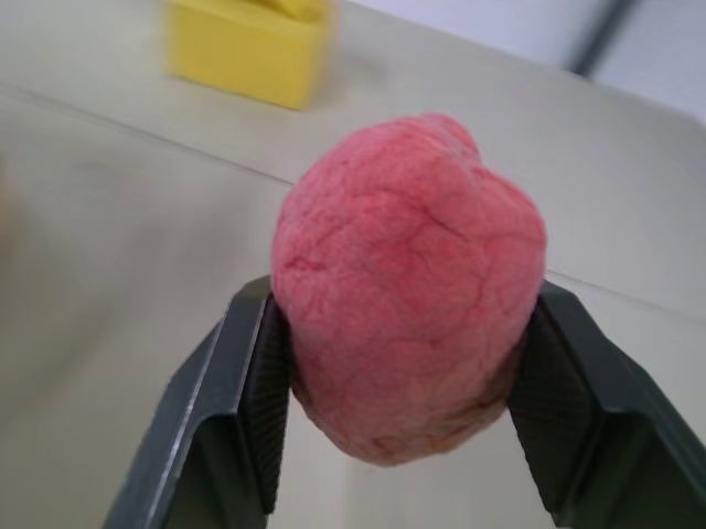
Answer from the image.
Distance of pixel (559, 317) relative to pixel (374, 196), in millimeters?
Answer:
I get 35mm.
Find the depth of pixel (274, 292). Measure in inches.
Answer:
It's 3.0in away.
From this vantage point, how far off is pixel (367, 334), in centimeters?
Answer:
Depth: 6.5cm.
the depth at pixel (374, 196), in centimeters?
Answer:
I'd say 6.4cm.
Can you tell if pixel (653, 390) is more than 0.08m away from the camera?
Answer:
No
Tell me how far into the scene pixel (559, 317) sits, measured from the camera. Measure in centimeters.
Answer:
Its depth is about 6.9cm.
